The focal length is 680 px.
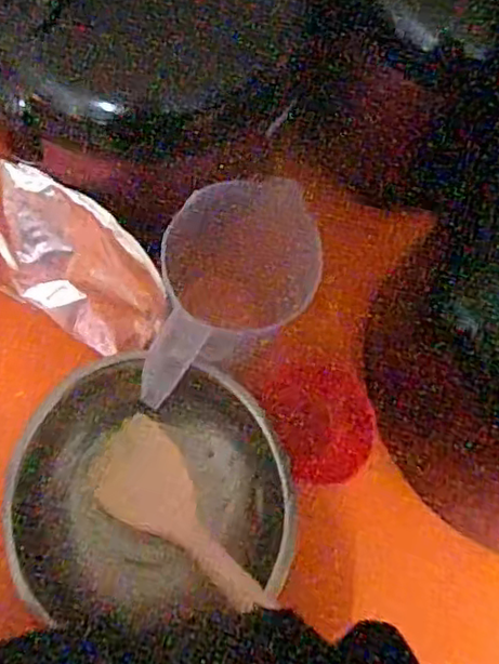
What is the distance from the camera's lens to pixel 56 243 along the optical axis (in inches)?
20.19

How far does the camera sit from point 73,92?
441mm

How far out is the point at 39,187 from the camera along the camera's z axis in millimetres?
474

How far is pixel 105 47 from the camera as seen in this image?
0.441 m

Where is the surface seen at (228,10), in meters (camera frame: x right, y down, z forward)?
(-0.017, -0.233, 0.455)

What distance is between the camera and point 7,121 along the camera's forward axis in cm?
43.6

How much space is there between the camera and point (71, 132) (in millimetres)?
448

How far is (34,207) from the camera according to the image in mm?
491

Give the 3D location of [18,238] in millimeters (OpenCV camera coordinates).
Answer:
(-183, -75, 509)

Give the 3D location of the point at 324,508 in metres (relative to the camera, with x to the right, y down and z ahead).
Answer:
(0.044, 0.112, 0.500)

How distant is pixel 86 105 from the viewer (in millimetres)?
446

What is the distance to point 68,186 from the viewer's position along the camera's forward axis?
1.523ft
